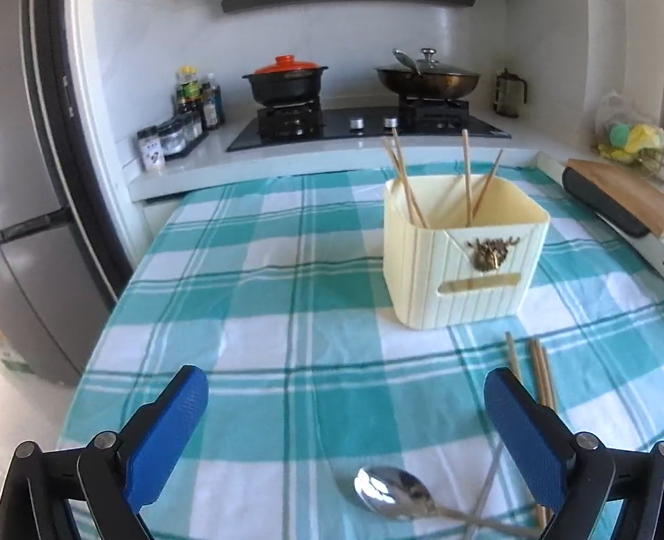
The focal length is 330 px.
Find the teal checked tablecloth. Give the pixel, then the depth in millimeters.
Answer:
(266, 306), 393 millimeters

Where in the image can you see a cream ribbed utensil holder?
(460, 263)

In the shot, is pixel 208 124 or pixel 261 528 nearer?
pixel 261 528

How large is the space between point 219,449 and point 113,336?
0.758 ft

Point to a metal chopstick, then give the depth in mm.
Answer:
[476,510], 185 mm

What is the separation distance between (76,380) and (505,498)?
5.053 feet

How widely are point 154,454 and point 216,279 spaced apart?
39.2 cm

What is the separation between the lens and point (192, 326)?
372 millimetres

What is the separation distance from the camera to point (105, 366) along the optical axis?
12.71 inches

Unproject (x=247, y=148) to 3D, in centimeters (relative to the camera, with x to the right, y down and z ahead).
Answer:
(-21.0, -29.9, 76.2)

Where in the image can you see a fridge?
[3,187]

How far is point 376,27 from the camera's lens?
96.5cm

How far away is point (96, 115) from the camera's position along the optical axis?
20.81 inches

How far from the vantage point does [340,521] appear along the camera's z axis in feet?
0.641

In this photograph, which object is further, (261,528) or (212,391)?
(212,391)

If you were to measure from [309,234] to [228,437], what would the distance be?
0.333 m

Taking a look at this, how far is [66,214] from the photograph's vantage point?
645 millimetres

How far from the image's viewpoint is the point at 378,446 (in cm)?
24.6

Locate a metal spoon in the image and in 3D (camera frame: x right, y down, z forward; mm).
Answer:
(393, 491), at (43, 159, 197)

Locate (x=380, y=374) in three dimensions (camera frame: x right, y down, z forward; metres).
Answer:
(0.047, 0.100, 0.305)

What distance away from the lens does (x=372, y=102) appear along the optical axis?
1.132m

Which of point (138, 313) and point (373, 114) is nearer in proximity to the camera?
point (138, 313)
